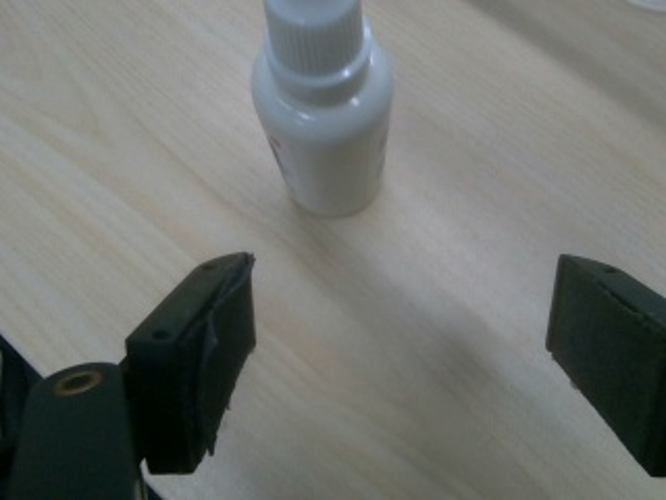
Operator: Do you have the small white bottle in sight?
Robot: Yes.
Operator: How far is the spot at pixel (413,434) from where the picture was taken?
Robot: 12.5 cm.
